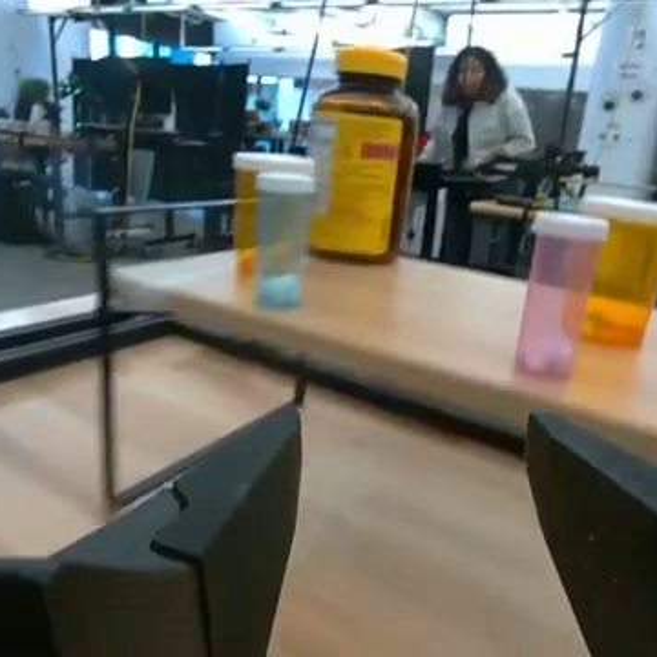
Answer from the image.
How much farther forward along the tool axis is the pink vial seen at <552, 291> than the fingertips? Roughly is fine.
Answer: ~12 centimeters
left/right distance from the fingertips to the pink vial seen at <552, 291>
Roughly is fine.
Answer: right 6 centimeters
